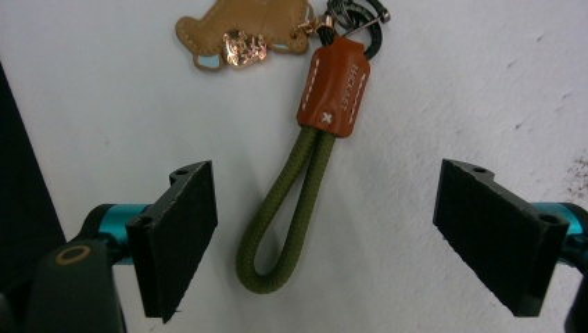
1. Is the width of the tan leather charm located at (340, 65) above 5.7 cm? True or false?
False
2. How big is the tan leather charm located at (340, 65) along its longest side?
It's about 37 mm long.
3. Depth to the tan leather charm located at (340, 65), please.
It's 120 mm away.
